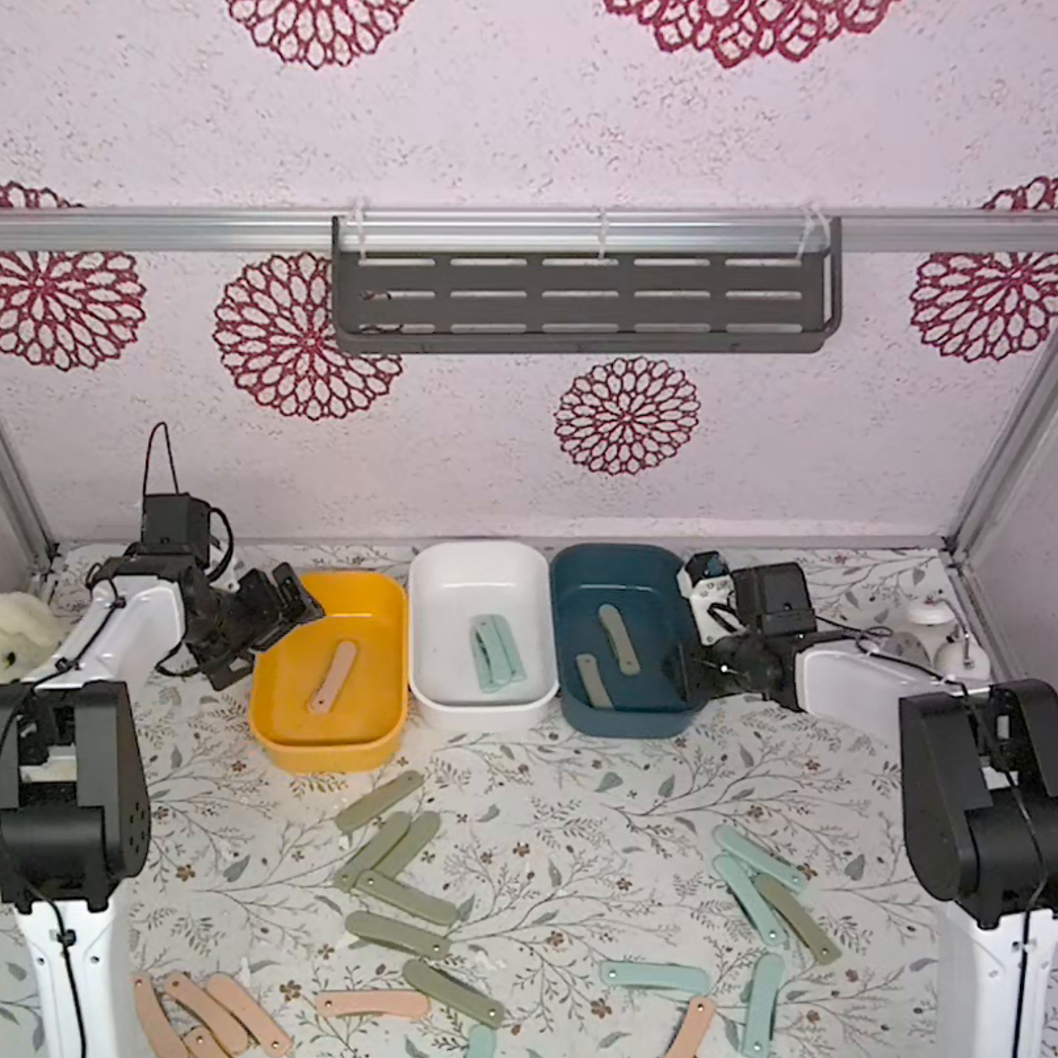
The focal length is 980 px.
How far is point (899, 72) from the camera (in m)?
0.85
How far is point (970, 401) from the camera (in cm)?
112.6
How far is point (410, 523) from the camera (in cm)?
126.0
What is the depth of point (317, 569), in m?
1.22
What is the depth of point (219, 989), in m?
0.88
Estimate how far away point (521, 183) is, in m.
0.93
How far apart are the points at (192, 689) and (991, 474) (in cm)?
98.3
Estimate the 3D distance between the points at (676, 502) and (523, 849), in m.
0.52
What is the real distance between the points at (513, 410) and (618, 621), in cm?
27.6
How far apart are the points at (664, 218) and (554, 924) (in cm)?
68.2
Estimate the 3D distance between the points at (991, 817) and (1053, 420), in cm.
71.8
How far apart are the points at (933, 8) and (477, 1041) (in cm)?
95.7
